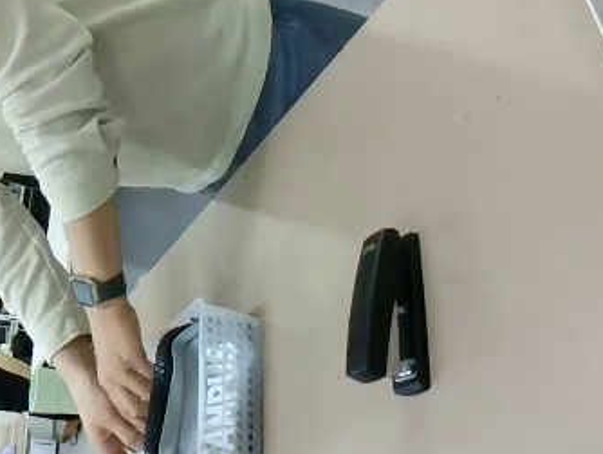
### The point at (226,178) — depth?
~96.6 centimetres

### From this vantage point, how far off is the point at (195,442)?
~62.8 centimetres

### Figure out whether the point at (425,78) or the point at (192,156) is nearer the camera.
The point at (425,78)

